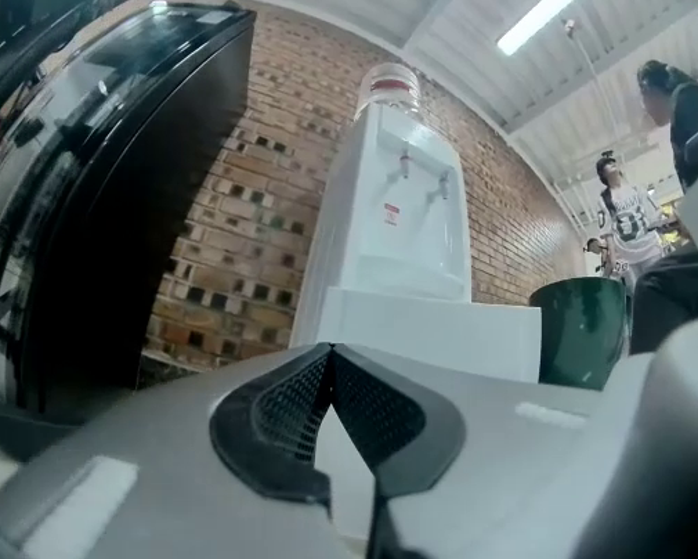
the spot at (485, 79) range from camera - 146.5 centimeters.
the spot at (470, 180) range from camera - 121.3 centimeters.
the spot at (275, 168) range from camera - 65.2 centimeters.
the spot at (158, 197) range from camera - 31.8 centimeters.
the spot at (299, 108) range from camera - 71.7 centimeters.
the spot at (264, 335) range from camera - 58.8 centimeters.
